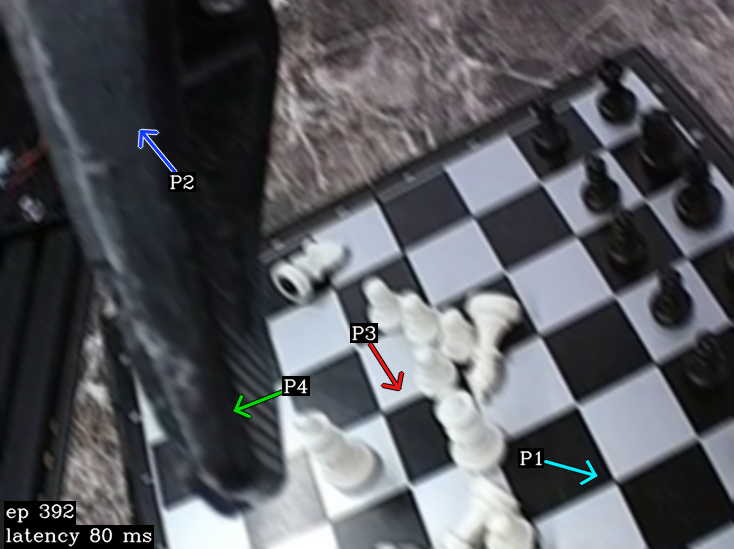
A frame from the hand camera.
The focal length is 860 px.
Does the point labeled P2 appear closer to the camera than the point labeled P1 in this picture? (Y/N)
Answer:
Y
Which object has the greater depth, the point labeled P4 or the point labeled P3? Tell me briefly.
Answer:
The point labeled P3, I'd say.
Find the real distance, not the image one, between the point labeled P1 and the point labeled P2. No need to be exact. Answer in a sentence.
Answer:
They're about 24 cm apart.
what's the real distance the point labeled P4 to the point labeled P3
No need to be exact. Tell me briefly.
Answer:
approx 25 cm
